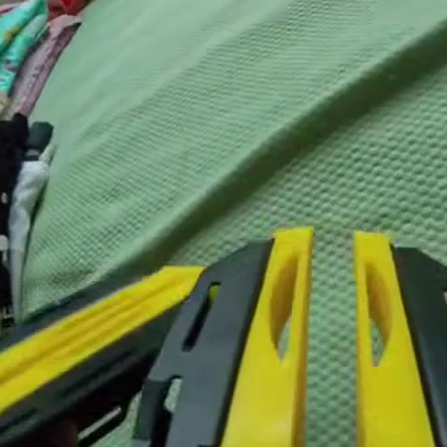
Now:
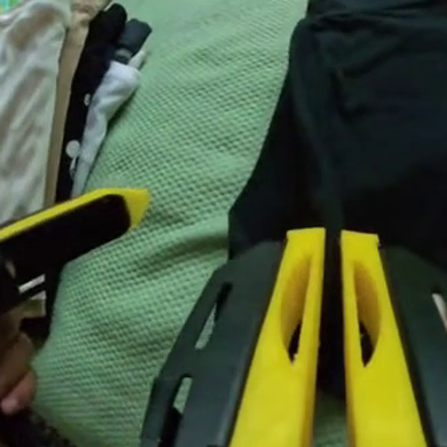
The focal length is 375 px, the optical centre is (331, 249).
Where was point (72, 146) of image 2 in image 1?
[1, 240]
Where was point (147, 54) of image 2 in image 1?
[54, 148]
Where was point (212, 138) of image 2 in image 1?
[102, 194]
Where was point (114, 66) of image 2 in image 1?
[25, 165]
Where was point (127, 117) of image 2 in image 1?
[44, 204]
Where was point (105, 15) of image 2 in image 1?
[5, 124]
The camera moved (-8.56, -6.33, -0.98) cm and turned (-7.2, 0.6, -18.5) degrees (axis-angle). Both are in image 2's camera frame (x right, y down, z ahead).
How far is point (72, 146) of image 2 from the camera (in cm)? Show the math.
Match in image 1: (1, 240)
Lens distortion: too large to triangulate
Depth ~ 32.3 cm
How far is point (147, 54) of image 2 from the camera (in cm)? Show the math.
Match in image 1: (54, 148)
Lens distortion: too large to triangulate
Depth ~ 42.2 cm
